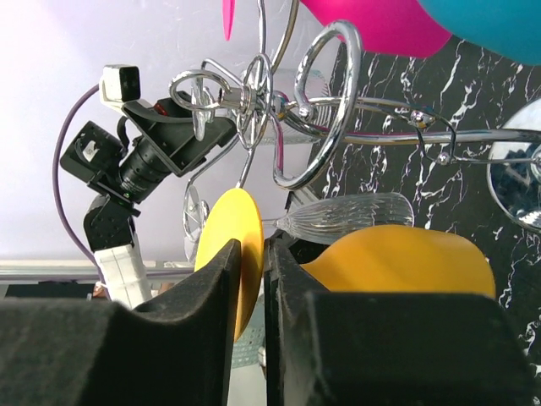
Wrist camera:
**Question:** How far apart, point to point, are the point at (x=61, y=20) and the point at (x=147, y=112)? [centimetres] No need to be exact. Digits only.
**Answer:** 41

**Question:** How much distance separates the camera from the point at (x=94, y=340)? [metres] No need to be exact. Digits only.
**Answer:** 0.03

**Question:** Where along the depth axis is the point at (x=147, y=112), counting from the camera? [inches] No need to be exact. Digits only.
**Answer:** 15

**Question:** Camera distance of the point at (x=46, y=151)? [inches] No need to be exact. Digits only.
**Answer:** 27

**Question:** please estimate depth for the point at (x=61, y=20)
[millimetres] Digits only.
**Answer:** 605

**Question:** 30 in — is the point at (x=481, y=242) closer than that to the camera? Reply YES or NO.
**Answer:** YES

